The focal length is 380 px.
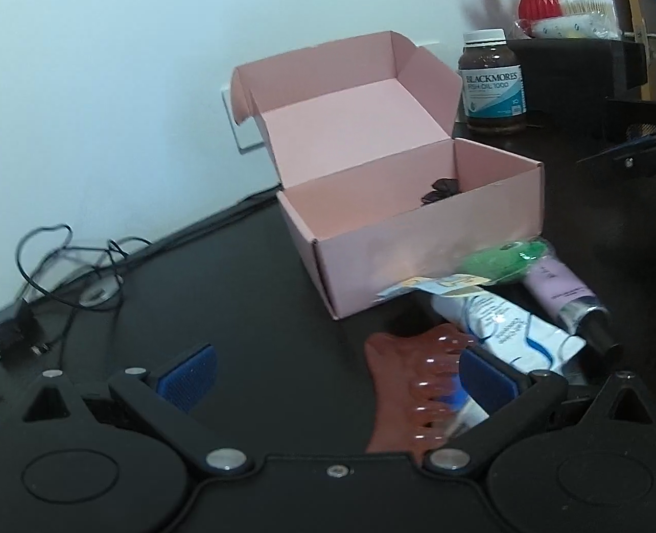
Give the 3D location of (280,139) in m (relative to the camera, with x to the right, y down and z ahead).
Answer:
(-0.045, -0.119, 0.345)

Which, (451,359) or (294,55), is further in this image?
(294,55)

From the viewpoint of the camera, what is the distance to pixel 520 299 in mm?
212

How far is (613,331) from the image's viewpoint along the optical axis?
0.540ft

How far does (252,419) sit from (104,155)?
1.387 ft

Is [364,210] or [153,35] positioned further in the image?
[153,35]

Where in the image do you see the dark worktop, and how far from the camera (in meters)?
[246, 282], 0.322 meters

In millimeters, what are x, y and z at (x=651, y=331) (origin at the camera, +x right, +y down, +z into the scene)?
(179, 38, 153)

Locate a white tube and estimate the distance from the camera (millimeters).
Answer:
(506, 328), 177 millimeters

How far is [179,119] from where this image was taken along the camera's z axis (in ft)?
1.53

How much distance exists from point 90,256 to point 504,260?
0.50 metres

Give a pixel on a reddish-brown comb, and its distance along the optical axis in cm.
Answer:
(409, 384), 16.8 cm

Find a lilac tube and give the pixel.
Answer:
[570,300]

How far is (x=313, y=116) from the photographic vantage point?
1.176 feet

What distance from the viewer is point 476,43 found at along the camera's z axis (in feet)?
1.53

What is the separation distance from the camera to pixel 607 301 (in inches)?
7.27

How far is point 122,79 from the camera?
41.1 centimetres

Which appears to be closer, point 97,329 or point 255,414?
point 255,414

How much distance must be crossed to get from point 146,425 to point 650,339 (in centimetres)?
22.7

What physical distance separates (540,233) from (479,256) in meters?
0.09

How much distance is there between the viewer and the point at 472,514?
4.5 cm

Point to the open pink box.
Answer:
[409,200]

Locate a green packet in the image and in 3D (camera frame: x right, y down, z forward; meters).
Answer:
[501,259], at (0.099, -0.004, 0.203)
